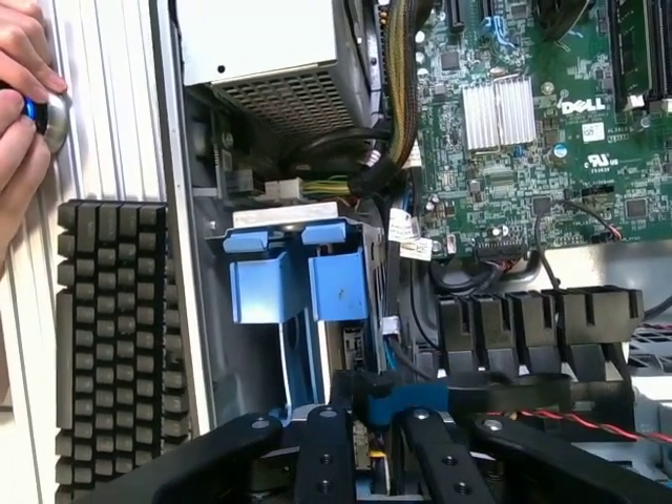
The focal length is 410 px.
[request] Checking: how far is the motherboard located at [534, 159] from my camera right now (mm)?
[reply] 280mm
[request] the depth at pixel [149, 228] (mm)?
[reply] 323mm
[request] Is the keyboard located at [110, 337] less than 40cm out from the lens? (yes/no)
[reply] yes
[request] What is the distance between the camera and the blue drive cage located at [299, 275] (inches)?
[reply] 7.6in
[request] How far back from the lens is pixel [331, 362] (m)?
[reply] 0.178m
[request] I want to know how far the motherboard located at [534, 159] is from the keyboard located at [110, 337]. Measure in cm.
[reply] 35.0cm
